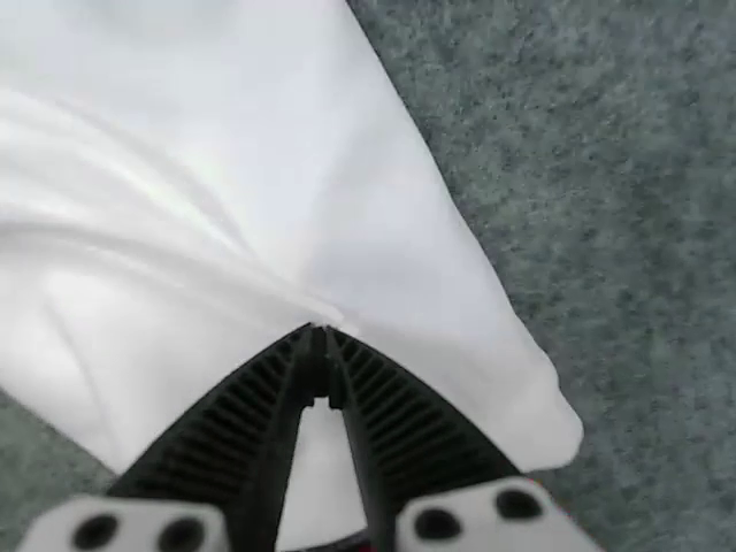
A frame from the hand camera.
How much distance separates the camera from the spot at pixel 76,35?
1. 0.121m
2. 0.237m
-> 1
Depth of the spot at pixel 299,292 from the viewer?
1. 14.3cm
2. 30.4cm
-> 1
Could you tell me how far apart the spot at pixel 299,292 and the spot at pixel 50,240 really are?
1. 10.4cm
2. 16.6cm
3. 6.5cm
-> 3
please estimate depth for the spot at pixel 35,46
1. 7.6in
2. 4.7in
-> 2
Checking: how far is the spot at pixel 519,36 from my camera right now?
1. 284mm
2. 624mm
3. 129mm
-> 3
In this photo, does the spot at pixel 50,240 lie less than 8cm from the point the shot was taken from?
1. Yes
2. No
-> 2
